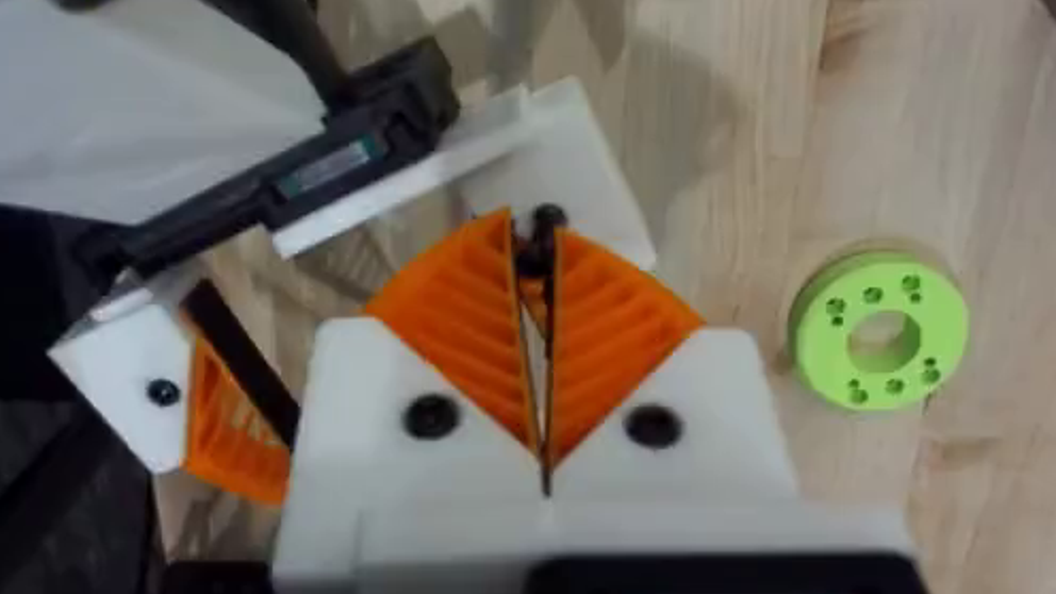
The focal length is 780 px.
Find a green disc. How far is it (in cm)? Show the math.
Pixel: (876, 314)
Edge pixels: (790, 331), (967, 331)
Size in pixels = 967 - 790 = 177 px
Real size ≈ 8.9 cm
Depth = focal length × real size / size in pixels = 780 × 8.9 / 177 = 39.2 cm
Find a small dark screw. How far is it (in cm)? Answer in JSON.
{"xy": [431, 411], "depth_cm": 14.0}
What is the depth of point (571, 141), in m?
0.200
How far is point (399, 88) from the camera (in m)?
0.186
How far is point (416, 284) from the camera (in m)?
0.172
